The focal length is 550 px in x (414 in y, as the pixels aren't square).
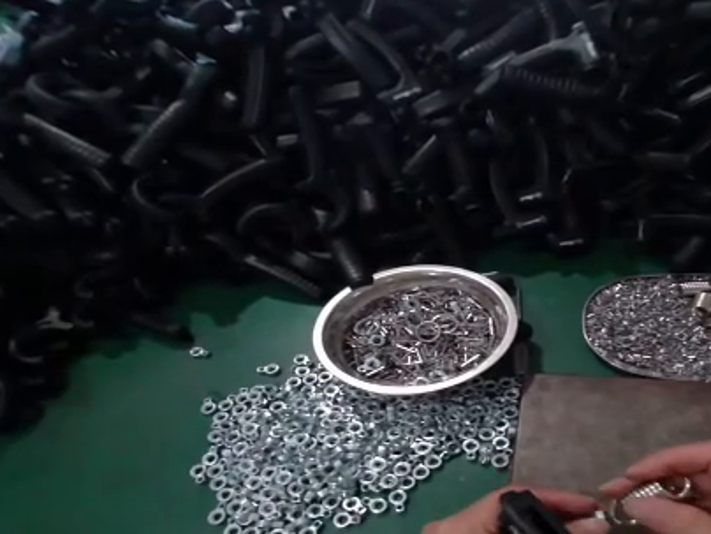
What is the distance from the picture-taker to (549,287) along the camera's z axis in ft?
1.587

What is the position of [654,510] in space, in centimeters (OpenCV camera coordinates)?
(13.0, 14.1, 20.5)

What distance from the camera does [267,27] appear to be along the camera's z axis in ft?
1.818

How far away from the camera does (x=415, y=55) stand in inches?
20.26

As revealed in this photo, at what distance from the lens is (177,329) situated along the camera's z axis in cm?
54.8

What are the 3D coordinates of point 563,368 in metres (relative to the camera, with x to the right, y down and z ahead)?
(0.165, 0.107, 0.404)

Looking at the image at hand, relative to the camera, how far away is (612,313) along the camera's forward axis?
42.9cm

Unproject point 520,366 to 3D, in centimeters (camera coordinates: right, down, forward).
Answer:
(13.3, 10.7, 41.5)

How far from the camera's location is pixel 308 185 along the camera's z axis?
506 millimetres

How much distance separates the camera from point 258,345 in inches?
20.66

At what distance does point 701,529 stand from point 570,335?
0.820ft

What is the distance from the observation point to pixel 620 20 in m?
0.467

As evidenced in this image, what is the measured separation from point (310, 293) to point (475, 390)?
0.216 m

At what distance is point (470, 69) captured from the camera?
0.489m
